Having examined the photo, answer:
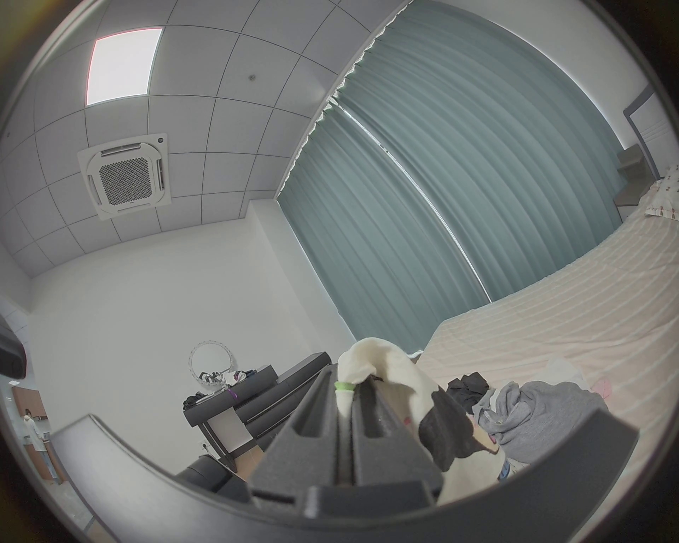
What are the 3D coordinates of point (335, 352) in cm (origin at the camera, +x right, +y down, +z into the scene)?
(-4.8, 99.5, 214.4)

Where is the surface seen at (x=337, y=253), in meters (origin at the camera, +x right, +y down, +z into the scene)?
(-0.017, -0.222, 2.182)

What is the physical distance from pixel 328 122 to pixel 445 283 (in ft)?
6.821

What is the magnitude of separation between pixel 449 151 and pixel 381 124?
0.669m

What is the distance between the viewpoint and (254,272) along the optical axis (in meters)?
2.449

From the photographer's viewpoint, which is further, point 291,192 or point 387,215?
point 291,192

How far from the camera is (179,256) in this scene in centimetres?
192.2

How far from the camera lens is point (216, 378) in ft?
5.029

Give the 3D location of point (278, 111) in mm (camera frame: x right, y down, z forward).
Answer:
(-638, -1701, 1497)

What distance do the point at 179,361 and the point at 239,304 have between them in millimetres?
979

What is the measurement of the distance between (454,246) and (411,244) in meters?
0.374

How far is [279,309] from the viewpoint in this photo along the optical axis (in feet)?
7.887

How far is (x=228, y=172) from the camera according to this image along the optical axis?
1.847 metres

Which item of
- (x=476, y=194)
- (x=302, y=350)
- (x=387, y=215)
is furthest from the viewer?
(x=302, y=350)

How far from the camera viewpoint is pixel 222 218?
2483 millimetres

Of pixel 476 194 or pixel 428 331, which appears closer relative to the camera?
pixel 476 194

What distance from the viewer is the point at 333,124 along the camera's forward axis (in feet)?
5.522

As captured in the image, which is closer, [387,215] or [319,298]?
[387,215]

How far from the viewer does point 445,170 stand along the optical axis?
1158mm

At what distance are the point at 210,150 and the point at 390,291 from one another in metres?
2.419

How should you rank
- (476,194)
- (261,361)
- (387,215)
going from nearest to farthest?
(476,194) < (387,215) < (261,361)

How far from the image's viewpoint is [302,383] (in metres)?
1.763

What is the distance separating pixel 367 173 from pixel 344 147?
41.5 cm
